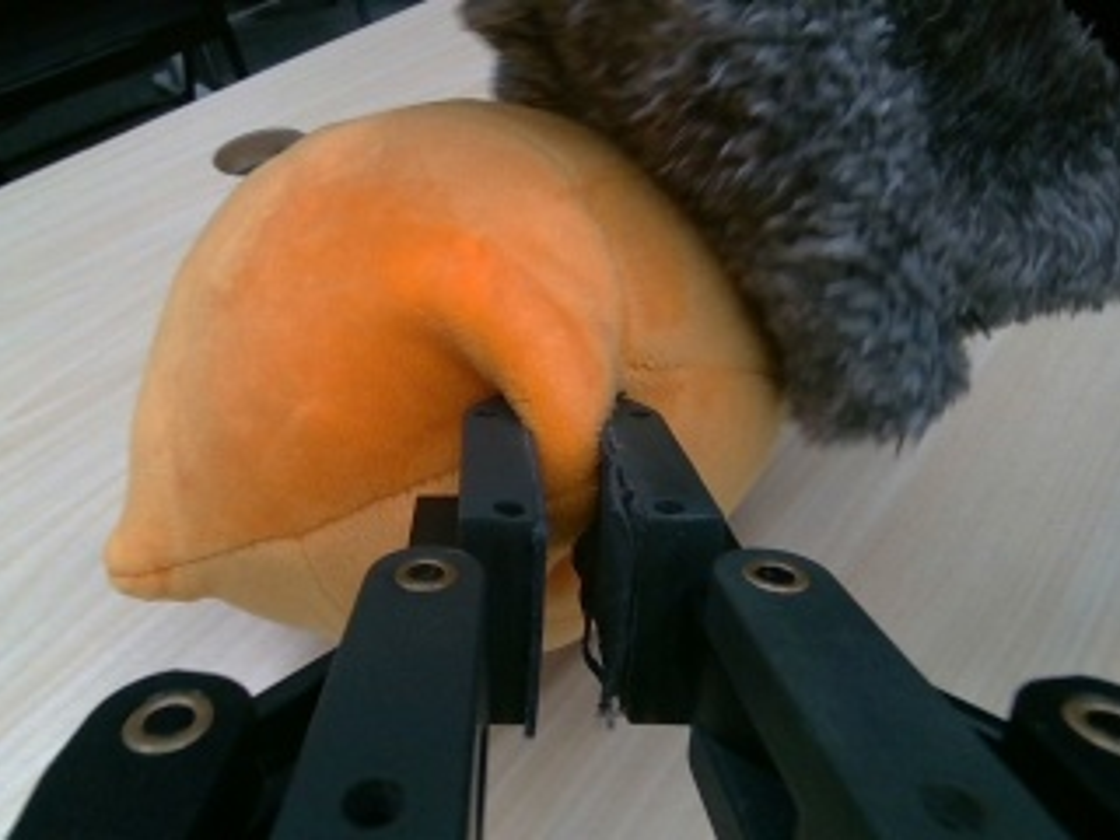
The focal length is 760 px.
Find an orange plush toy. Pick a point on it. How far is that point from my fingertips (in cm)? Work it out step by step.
Where the fingertips would meet: at (559, 463), depth: about 11.2 cm
Orange plush toy: at (446, 260), depth: about 9.8 cm
Ahead = object depth - fingertip depth = 9.8 - 11.2 = -1.4 cm
Right of the fingertips: about -1.6 cm
Down from the fingertips: about -2.7 cm
Straight-line distance = sqrt(ahead^2 + right^2 + down^2) = sqrt((-1.4)^2 + (-1.6)^2 + (-2.7)^2) = 3.4 cm
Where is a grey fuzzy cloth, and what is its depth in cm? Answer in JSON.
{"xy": [904, 148], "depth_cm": 12.1}
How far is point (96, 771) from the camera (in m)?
0.05
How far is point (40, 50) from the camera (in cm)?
109.8
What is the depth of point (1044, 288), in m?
0.13
